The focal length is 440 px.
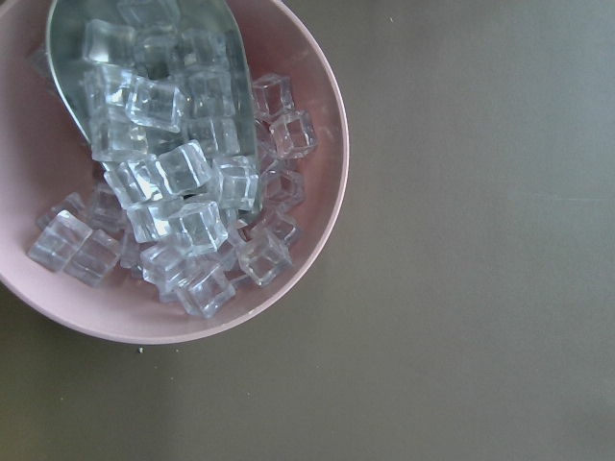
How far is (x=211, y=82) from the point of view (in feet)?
0.777

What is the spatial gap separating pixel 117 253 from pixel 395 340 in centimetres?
20.7

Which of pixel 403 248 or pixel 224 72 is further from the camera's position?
pixel 403 248

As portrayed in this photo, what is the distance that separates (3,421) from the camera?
1.018 feet

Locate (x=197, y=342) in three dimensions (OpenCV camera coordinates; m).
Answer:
(-0.081, 0.083, 0.324)

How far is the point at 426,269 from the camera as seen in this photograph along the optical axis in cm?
34.0

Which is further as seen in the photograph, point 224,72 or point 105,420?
point 105,420

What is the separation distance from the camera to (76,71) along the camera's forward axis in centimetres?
23.0

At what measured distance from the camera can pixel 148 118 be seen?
0.231m

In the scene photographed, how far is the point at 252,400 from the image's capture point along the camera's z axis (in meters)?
0.328

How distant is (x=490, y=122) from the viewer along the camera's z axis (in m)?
0.343

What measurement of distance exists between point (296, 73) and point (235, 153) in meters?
0.063

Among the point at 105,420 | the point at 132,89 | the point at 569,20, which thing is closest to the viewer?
the point at 132,89

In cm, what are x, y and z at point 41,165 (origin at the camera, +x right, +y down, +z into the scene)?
(-16.2, -3.9, 26.9)

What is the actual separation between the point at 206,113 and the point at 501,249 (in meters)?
0.244

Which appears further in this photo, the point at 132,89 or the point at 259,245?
the point at 259,245

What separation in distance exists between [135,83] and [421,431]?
312mm

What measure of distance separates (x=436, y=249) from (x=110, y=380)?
0.258m

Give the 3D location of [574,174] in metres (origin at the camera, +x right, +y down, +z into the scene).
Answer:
(0.210, -0.043, 0.351)

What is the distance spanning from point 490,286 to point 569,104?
15.7 cm

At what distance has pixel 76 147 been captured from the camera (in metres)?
0.291

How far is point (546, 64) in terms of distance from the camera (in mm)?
347

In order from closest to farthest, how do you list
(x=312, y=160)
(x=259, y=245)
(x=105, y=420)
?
(x=259, y=245)
(x=312, y=160)
(x=105, y=420)
